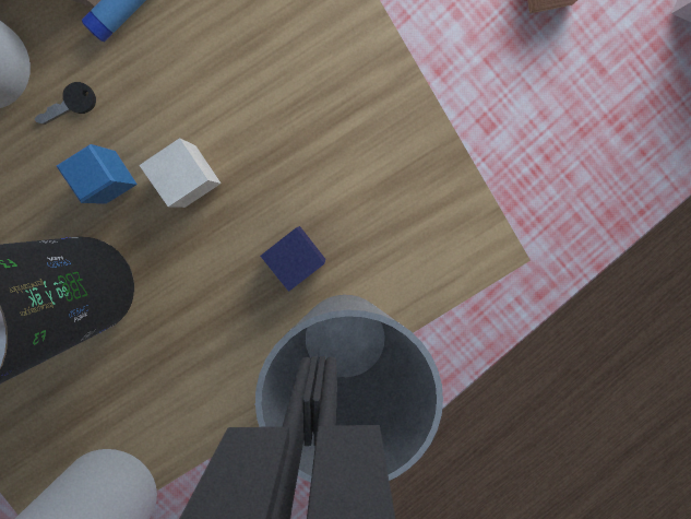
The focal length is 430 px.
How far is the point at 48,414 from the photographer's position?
30.3 centimetres

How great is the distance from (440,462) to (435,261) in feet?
2.860

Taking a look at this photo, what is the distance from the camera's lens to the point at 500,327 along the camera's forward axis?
11.95 inches

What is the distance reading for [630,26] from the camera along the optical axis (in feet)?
0.927

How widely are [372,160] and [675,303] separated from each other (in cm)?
102.3

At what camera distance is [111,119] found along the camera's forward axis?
282mm

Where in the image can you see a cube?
(294, 258)

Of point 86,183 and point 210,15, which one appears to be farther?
point 210,15

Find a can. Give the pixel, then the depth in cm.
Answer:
[56, 298], 21.0 cm

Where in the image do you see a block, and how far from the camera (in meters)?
[96, 175], 0.255 meters

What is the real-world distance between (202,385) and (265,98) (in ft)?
0.666

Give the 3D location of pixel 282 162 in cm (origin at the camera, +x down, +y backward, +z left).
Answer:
(-6.6, -28.7, 4.3)

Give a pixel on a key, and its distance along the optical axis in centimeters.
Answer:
(70,103), 27.6 centimeters

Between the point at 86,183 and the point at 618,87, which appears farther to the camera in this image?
the point at 618,87

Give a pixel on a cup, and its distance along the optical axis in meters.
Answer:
[365, 378], 0.292 meters

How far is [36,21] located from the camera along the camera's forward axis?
10.79 inches

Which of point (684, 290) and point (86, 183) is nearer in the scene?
point (86, 183)

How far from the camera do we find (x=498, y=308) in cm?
30.2

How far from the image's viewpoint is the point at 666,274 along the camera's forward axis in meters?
0.968

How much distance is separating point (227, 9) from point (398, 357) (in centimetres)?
24.8

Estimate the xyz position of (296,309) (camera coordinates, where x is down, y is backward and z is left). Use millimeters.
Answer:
(35, -299, 34)

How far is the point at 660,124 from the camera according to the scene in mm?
290
